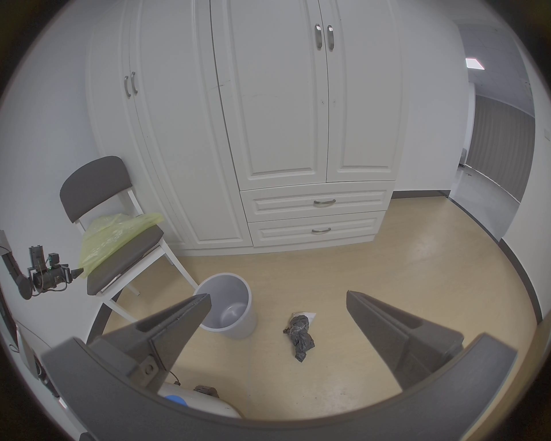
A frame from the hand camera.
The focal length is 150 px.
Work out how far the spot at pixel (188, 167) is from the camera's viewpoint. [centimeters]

58.6

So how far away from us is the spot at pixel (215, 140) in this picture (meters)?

0.527

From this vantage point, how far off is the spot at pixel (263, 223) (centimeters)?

78.0

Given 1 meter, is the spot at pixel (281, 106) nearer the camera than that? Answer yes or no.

Yes.

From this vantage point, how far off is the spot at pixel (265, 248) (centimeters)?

90.8

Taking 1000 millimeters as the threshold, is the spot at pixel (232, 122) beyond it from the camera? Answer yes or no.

No.

